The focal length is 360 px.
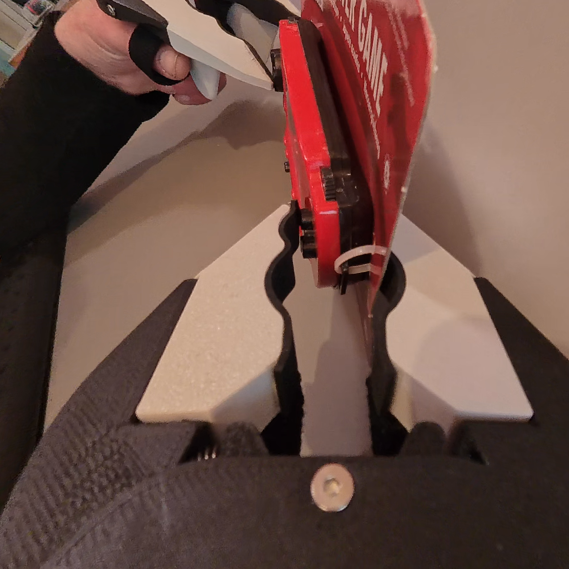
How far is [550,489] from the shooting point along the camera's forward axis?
5.2 centimetres

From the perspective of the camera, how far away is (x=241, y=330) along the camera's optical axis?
82 mm

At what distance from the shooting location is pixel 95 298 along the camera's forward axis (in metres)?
0.36

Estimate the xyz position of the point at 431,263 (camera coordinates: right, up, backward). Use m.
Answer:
(0.041, 0.006, -0.094)

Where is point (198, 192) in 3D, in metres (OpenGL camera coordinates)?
(-0.072, 0.084, -0.324)

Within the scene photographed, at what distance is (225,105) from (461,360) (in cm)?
36.3

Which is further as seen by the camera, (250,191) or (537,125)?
(250,191)

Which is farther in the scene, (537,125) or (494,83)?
(494,83)

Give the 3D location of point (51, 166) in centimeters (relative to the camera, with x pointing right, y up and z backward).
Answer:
(-22.2, 11.9, -37.8)

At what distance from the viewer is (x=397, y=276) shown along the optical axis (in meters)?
0.10

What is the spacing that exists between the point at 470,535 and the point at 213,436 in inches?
1.69

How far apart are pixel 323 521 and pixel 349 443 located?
0.13 m

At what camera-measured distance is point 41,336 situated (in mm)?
366

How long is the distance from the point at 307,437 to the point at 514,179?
0.524 ft

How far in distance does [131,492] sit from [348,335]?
5.48 inches

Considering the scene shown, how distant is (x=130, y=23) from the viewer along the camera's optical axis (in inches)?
9.01

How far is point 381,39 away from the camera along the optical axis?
81 millimetres

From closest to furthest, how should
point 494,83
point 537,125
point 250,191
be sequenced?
1. point 537,125
2. point 494,83
3. point 250,191

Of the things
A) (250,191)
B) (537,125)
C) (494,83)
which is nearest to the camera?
(537,125)

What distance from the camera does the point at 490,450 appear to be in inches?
2.26

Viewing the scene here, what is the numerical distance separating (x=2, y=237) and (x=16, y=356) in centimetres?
15.2

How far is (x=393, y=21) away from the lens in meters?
0.07
